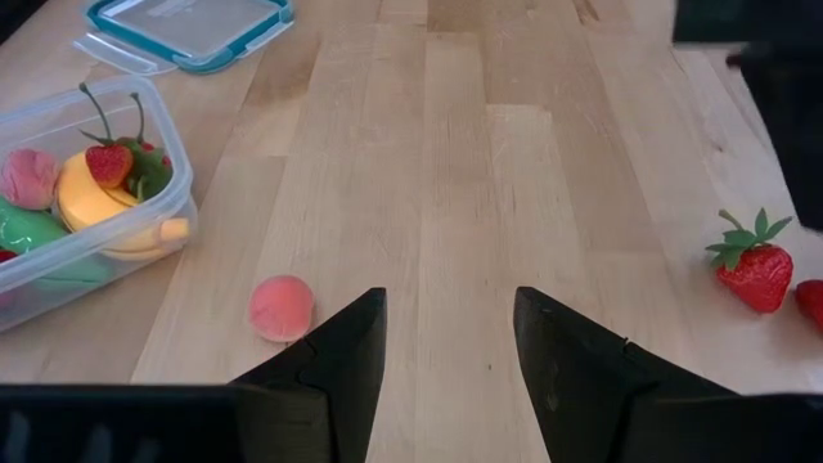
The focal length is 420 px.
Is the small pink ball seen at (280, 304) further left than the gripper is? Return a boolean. true
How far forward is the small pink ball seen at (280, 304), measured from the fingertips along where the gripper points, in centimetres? Approximately 8.1 centimetres.
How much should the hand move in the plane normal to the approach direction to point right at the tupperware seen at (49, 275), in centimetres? Shift 18.9 centimetres left and 3.2 centimetres down.
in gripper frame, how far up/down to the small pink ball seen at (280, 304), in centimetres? It's 4.4 centimetres down in the gripper's frame.
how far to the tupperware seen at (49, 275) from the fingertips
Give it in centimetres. It's 21.0 centimetres.
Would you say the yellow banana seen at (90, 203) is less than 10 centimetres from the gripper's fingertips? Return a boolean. false
